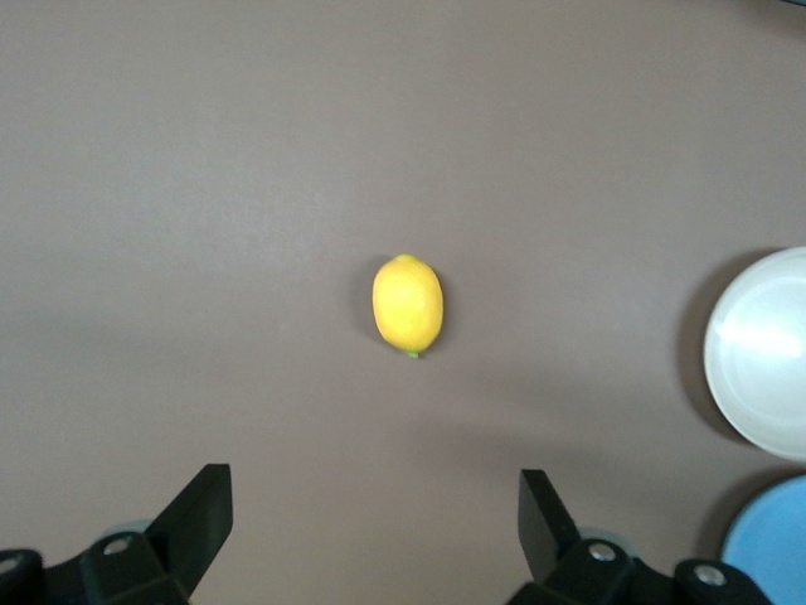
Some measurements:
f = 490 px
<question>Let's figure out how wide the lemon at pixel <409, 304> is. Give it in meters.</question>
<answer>0.063</answer>
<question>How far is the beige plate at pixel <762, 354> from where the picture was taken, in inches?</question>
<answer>18.4</answer>
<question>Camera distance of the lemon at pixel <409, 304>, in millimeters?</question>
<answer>412</answer>
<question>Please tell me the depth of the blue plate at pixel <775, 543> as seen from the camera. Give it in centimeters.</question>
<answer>47.4</answer>
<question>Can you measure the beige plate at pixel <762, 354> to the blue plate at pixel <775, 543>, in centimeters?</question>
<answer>18.7</answer>
